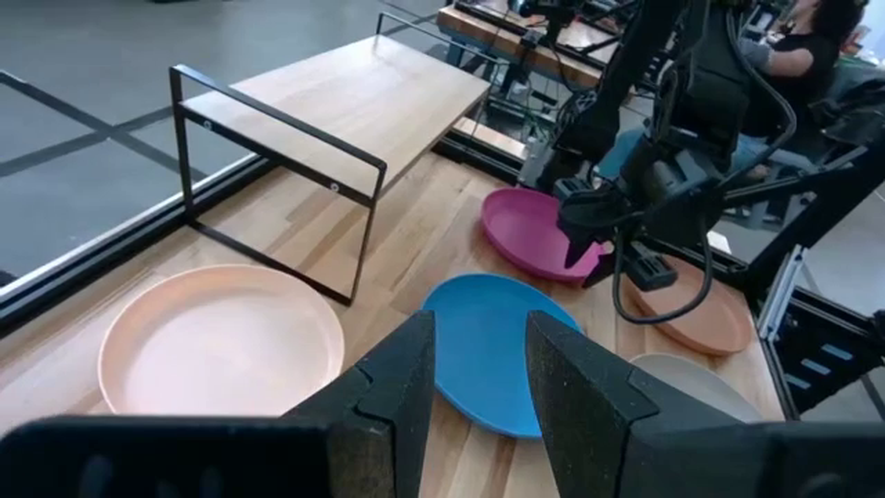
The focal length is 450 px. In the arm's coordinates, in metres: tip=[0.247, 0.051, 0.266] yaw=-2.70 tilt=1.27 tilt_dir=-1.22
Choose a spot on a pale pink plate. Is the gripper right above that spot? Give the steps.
Pale pink plate: pixel (221, 345)
Going straight down, the gripper lands: below the picture
Error right in the picture ≈ -0.138 m
Error up in the picture ≈ 0.185 m
Picture right, in the arm's axes = (cos(yaw), sin(yaw)) = (cos(-2.70), sin(-2.70)) = (-0.904, -0.427)
Picture up, in the arm's axes = (-sin(yaw), cos(yaw)) = (0.427, -0.904)
Move = error right · picture right + error up · picture up = -0.138 · (-0.904, -0.427) + 0.185 · (0.427, -0.904) = (0.204, -0.108) m
Target = tip + move = (0.247, 0.051) + (0.204, -0.108) = (0.451, -0.057) m
Distance to move = √(0.204² + (-0.108)²) = 0.231 m
Lined up (within 0.02 m)? 0.231 ≥ 0.02, so no
